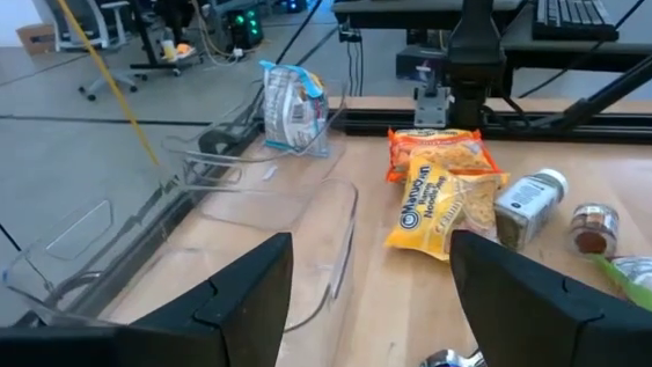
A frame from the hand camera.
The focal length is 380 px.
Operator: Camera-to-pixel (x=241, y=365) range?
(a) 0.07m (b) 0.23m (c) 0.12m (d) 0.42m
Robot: (a) 0.07m
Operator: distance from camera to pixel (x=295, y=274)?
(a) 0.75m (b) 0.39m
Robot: (b) 0.39m
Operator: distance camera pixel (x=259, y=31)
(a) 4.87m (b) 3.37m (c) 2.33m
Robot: (a) 4.87m
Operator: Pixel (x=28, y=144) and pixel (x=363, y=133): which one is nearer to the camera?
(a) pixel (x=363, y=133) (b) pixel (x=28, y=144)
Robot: (a) pixel (x=363, y=133)
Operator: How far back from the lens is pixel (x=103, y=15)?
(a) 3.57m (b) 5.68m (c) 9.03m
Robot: (a) 3.57m
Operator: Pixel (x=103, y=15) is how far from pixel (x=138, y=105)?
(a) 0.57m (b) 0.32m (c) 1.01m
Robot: (c) 1.01m
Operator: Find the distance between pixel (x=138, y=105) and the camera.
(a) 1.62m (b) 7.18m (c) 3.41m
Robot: (c) 3.41m
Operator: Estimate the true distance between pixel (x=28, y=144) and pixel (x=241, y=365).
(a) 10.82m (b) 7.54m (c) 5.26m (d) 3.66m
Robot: (d) 3.66m
